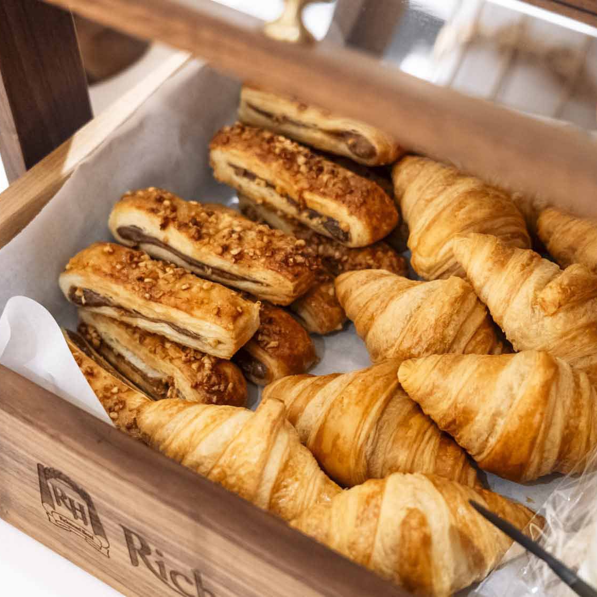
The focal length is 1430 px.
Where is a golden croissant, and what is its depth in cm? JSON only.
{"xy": [417, 530], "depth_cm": 67.1}
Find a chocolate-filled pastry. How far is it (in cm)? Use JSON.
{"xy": [212, 244], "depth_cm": 82.3}
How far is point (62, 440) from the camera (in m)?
0.688
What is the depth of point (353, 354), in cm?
85.5
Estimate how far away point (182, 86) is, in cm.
89.4
